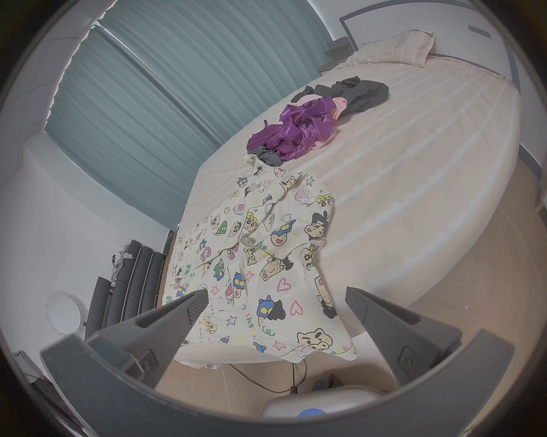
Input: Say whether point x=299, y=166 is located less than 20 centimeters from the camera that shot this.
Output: nope
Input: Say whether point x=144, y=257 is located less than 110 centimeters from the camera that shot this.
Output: nope
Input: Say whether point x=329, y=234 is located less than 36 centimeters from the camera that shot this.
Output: yep
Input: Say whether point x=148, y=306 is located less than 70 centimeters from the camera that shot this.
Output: nope
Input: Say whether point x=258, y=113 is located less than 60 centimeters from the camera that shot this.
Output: nope
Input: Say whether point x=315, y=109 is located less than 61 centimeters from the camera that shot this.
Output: yep
